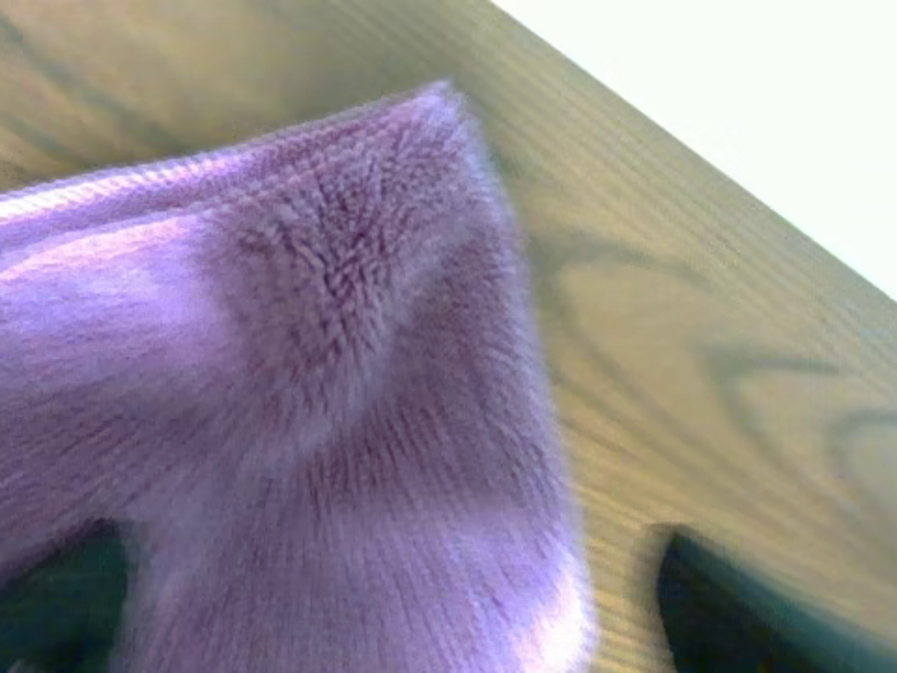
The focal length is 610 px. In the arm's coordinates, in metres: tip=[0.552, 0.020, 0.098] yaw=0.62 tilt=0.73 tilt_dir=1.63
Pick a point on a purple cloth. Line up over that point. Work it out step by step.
Purple cloth: at (197, 348)
Spot straight below the gripper: (237, 488)
Error right in the picture ≈ -0.018 m
Error up in the picture ≈ 0.041 m
Picture right, in the arm's axes = (cos(yaw), sin(yaw)) = (cos(0.62), sin(0.62)) = (0.814, 0.581)
Picture up, in the arm's axes = (-sin(yaw), cos(yaw)) = (-0.581, 0.814)
Move = error right × picture right + error up × picture up = -0.018 × (0.814, 0.581) + 0.041 × (-0.581, 0.814) = (-0.038, 0.023) m
Target = tip + move = (0.552, 0.020) + (-0.038, 0.023) = (0.514, 0.043) m
Length of the move = √((-0.038)² + 0.023²) = 0.044 m
Lined up before moving (within 0.02 m)? 0.044 ≥ 0.02, so no
